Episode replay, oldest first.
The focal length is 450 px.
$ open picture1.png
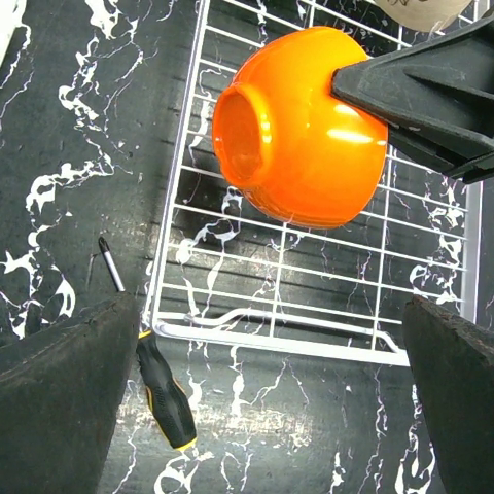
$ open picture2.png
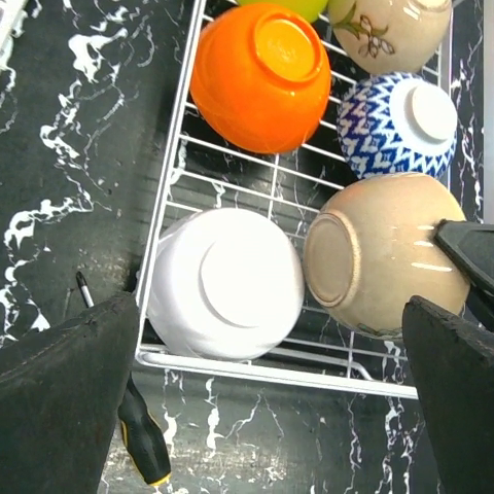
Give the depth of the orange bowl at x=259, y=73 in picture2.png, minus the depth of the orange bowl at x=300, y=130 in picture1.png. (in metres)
0.09
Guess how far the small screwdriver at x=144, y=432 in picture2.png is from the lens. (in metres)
0.30
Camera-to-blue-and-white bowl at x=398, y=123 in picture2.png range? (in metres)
0.35
